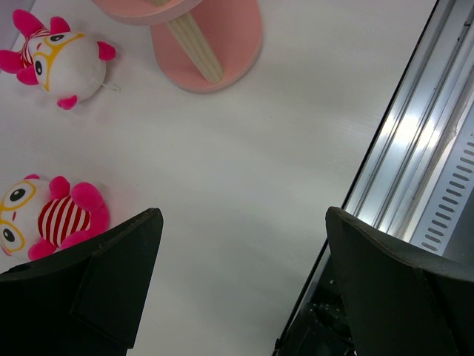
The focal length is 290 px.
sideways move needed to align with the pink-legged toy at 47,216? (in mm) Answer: left: 290 mm
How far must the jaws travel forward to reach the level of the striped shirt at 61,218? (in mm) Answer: 144 mm
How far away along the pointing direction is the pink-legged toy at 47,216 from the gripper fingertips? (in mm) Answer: 145 mm
